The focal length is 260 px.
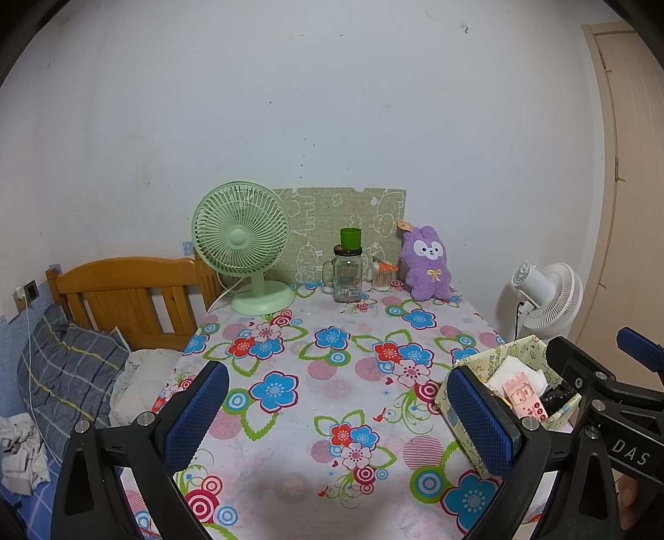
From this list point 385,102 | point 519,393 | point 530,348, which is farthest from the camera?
point 385,102

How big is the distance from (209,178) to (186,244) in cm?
21.7

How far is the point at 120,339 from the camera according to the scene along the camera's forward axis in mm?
746

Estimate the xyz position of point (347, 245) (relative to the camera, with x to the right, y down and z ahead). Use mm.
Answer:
(38, -59, 642)

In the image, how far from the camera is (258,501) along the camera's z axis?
0.213m

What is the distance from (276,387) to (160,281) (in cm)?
59.5

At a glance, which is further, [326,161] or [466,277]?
[466,277]

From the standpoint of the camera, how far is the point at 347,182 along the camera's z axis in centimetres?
71.4

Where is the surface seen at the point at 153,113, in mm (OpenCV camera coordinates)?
(-554, -498, 570)

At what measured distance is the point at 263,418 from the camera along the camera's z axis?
0.343m

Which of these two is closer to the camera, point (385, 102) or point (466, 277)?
point (385, 102)

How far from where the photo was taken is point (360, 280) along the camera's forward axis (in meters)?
0.677

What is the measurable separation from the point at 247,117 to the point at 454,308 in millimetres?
772

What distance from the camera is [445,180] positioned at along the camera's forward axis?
72.3 cm

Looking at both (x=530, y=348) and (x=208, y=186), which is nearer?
(x=530, y=348)

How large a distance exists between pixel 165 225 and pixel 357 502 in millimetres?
847

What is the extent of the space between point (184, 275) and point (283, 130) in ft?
1.708

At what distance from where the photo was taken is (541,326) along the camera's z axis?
654 millimetres

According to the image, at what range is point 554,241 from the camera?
81.1cm

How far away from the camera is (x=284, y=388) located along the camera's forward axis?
0.406 metres

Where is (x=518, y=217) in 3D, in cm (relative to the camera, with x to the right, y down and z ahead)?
(67.3, -20.4, 77.3)

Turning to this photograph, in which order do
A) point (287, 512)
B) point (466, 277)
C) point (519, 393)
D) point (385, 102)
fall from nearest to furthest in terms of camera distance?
1. point (287, 512)
2. point (519, 393)
3. point (385, 102)
4. point (466, 277)

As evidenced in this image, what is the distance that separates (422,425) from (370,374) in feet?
0.447
